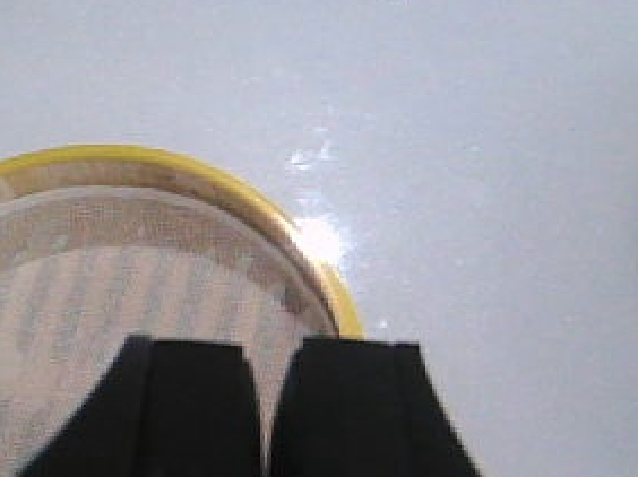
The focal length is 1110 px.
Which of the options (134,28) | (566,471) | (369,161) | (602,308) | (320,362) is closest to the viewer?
(320,362)

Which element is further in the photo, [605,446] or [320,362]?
[605,446]

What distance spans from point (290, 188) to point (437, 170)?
0.065m

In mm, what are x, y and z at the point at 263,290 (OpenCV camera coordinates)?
(-22, 20, 435)

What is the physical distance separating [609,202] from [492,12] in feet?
0.372

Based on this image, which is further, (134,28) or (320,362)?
(134,28)

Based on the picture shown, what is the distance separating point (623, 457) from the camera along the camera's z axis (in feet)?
1.371

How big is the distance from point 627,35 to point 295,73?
152 mm

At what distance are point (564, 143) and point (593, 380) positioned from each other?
108 millimetres

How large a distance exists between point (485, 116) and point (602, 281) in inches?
3.63

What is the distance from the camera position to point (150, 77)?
1.721 feet

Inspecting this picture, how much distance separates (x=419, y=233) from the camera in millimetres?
471

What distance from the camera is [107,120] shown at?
51.5 centimetres

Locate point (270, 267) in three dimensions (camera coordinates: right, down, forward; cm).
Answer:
(-1.9, 1.1, 43.1)

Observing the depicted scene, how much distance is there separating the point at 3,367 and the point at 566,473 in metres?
0.217

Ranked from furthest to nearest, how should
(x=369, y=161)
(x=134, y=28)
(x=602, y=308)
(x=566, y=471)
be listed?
(x=134, y=28)
(x=369, y=161)
(x=602, y=308)
(x=566, y=471)

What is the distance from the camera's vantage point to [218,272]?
0.441m

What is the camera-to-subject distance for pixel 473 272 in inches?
18.10

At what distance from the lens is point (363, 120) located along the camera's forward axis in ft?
1.643

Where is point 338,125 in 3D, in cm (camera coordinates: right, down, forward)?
(0.9, -5.1, 50.1)

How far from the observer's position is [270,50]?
0.525m

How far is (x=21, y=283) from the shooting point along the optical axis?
0.450 metres

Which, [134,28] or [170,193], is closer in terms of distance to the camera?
[170,193]
